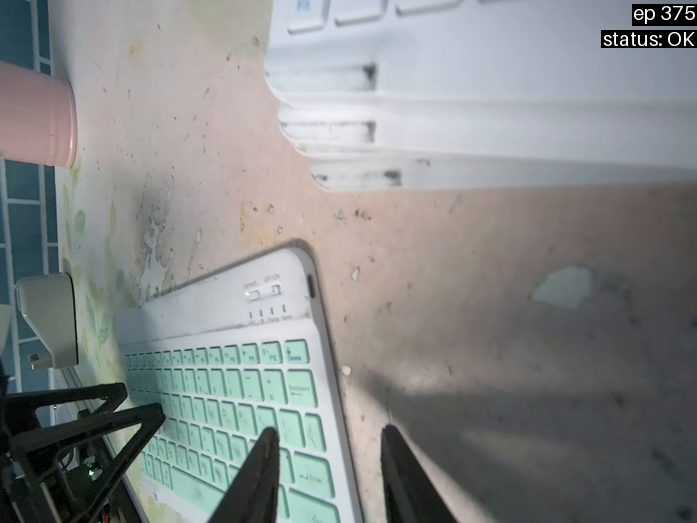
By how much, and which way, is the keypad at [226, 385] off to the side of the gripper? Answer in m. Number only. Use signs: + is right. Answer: -0.054
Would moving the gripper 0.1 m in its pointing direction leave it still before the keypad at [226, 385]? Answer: no
